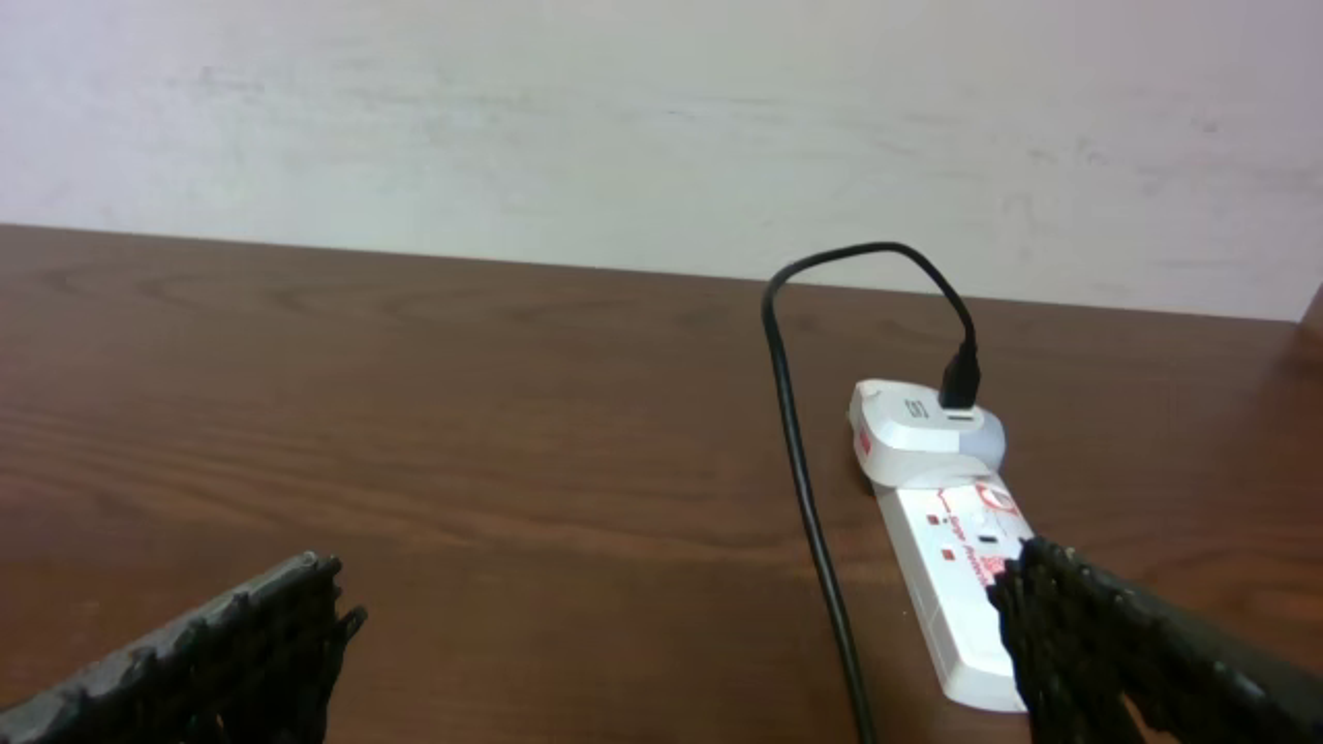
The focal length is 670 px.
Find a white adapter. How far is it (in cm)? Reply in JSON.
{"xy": [931, 451], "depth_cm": 32.7}
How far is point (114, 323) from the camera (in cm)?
48.5
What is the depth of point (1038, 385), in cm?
46.6
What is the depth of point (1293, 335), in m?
0.549
